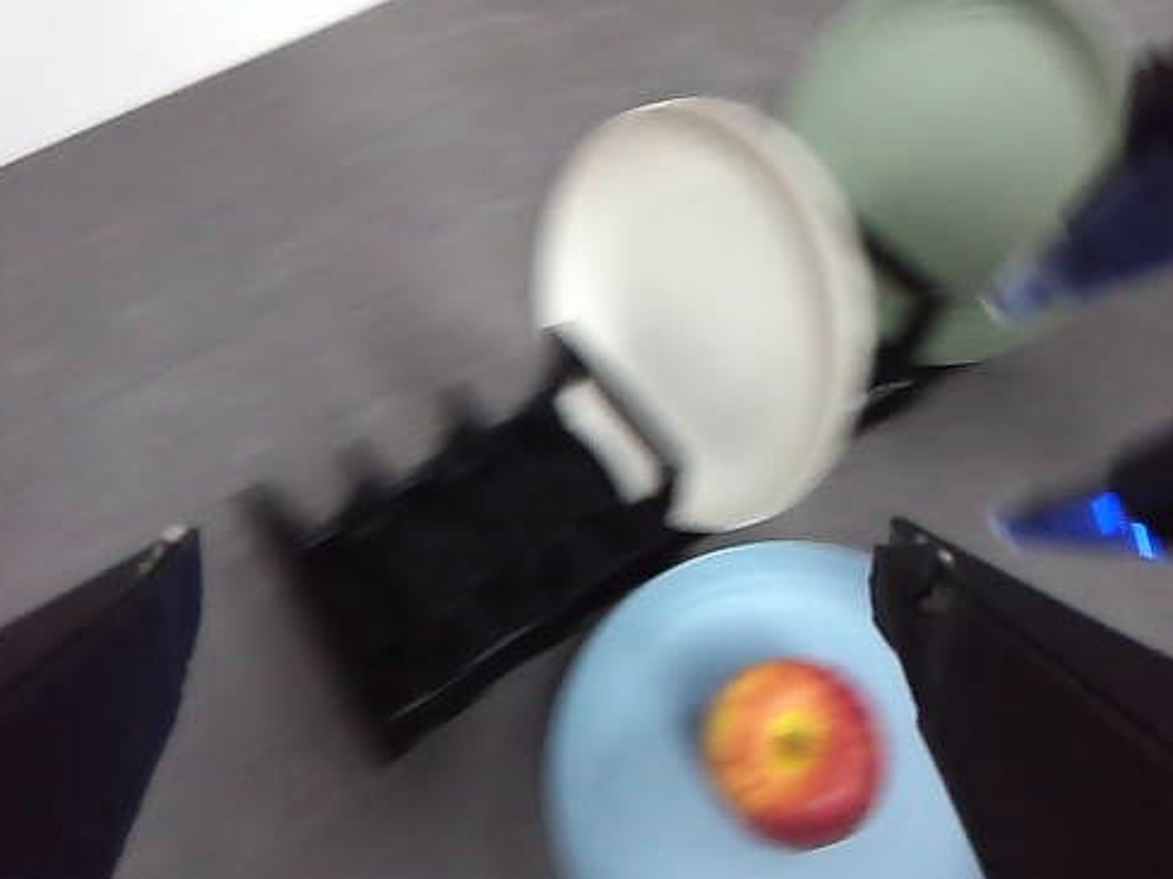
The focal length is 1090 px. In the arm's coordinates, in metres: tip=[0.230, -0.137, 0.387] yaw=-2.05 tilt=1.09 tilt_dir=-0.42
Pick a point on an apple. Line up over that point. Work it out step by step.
Apple: pixel (794, 752)
Where the gripper would land: below the image
Gap right in the image ≈ 0.059 m
Gap up in the image ≈ 0.096 m
Image right, in the arm's axes = (cos(yaw), sin(yaw)) = (cos(-2.05), sin(-2.05)) = (-0.461, -0.887)
Image up, in the arm's axes = (-sin(yaw), cos(yaw)) = (0.887, -0.461)
Move = gap right × image right + gap up × image up = 0.059 × (-0.461, -0.887) + 0.096 × (0.887, -0.461) = (0.058, -0.097) m
Goal = tip + move = (0.230, -0.137) + (0.058, -0.097) = (0.288, -0.234) m
Distance to move = √(0.058² + (-0.097)²) = 0.113 m
Lined up to begin with (within 0.02 m)? 0.113 ≥ 0.02, so no
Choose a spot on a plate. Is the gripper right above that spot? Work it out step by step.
Plate: pixel (633, 786)
Where the gripper would land: below the image
Gap right in the image ≈ -0.007 m
Gap up in the image ≈ 0.108 m
Image right, in the arm's axes = (cos(yaw), sin(yaw)) = (cos(-2.05), sin(-2.05)) = (-0.461, -0.887)
Image up, in the arm's axes = (-sin(yaw), cos(yaw)) = (0.887, -0.461)
Move = gap right × image right + gap up × image up = -0.007 × (-0.461, -0.887) + 0.108 × (0.887, -0.461) = (0.099, -0.044) m
Goal = tip + move = (0.230, -0.137) + (0.099, -0.044) = (0.329, -0.181) m
Distance to move = √(0.099² + (-0.044)²) = 0.108 m
Lined up (within 0.02 m)? 0.108 ≥ 0.02, so no
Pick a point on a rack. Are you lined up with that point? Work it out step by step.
Rack: pixel (477, 567)
Where the gripper would land: below the image
Gap right in the image ≈ -0.076 m
Gap up in the image ≈ 0.207 m
Image right, in the arm's axes = (cos(yaw), sin(yaw)) = (cos(-2.05), sin(-2.05)) = (-0.461, -0.887)
Image up, in the arm's axes = (-sin(yaw), cos(yaw)) = (0.887, -0.461)
Move = gap right × image right + gap up × image up = -0.076 × (-0.461, -0.887) + 0.207 × (0.887, -0.461) = (0.219, -0.028) m
Goal = tip + move = (0.230, -0.137) + (0.219, -0.028) = (0.449, -0.165) m
Distance to move = √(0.219² + (-0.028)²) = 0.221 m
Lined up (within 0.02 m)? 0.221 ≥ 0.02, so no
